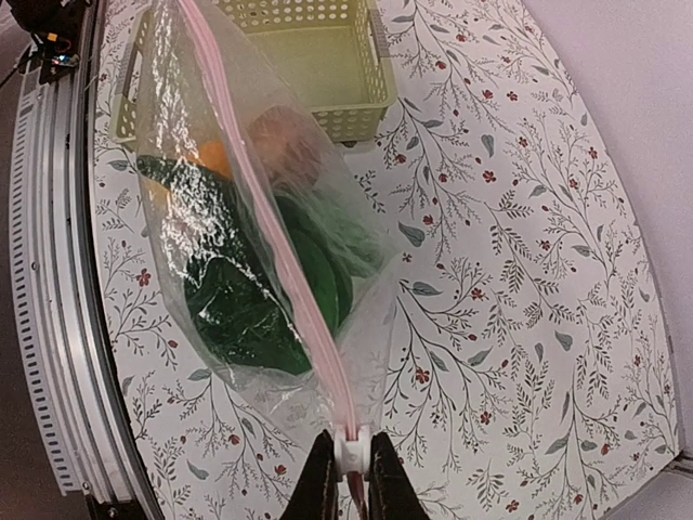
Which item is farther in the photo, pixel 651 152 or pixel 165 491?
pixel 651 152

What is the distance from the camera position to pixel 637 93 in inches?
14.53

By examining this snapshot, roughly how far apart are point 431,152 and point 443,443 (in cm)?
32.8

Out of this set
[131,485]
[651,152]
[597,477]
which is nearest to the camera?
[131,485]

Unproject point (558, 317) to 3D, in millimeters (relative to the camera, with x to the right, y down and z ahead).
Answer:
(250, 71, 386)

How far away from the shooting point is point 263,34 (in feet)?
1.42

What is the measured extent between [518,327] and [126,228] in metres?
0.46

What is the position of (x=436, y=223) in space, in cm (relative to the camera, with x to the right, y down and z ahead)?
(9.8, -3.7, 39.7)

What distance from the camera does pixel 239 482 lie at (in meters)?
0.33

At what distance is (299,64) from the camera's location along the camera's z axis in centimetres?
42.4

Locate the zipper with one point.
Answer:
[266, 226]

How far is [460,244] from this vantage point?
0.39m

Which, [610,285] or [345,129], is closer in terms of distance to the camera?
[345,129]

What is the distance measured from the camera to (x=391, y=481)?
0.07 metres

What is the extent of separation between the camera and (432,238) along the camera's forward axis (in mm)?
393

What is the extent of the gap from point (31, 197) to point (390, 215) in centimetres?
47.3

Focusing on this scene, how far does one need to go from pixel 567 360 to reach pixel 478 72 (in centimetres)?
39.6

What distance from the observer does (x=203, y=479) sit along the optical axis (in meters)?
0.32
